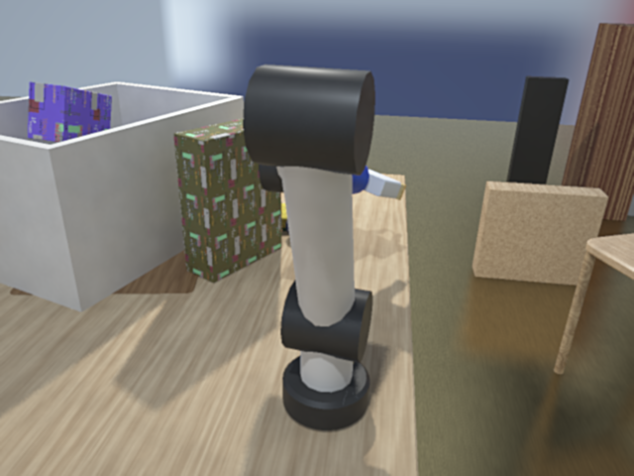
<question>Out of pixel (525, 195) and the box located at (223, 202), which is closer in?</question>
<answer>box located at (223, 202)</answer>
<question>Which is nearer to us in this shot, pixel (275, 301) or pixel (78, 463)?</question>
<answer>pixel (78, 463)</answer>
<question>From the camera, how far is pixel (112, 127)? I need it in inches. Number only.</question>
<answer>40.5</answer>
